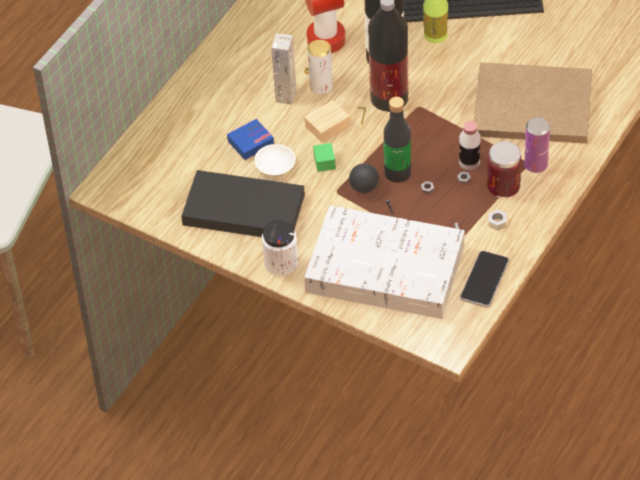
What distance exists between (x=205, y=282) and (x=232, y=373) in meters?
0.29

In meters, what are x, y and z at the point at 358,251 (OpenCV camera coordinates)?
(0.082, 0.025, 4.921)

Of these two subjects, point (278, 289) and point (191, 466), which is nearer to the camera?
point (278, 289)

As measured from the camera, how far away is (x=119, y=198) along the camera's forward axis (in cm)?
511.1

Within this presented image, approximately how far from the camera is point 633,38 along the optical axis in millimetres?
5360

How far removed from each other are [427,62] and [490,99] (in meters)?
0.20

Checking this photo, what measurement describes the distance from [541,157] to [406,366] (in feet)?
3.05

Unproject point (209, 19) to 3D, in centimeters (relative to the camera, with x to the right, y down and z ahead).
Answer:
(-25.9, -51.6, 539.6)

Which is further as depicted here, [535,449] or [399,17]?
[535,449]

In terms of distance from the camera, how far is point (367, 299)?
16.017 ft

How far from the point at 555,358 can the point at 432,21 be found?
993mm

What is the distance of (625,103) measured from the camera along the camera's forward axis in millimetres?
5233

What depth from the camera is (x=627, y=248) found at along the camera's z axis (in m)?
6.01

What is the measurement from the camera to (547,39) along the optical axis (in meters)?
5.37

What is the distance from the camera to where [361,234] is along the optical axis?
4950 mm

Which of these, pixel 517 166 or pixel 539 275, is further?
pixel 539 275

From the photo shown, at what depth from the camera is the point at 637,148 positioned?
623.2 centimetres
